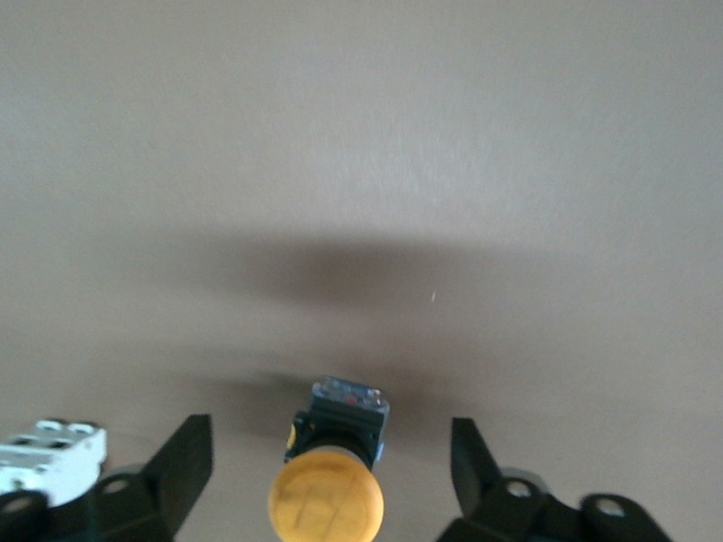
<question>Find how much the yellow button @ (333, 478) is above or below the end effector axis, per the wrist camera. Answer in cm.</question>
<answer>Looks like 0.5 centimeters down.</answer>
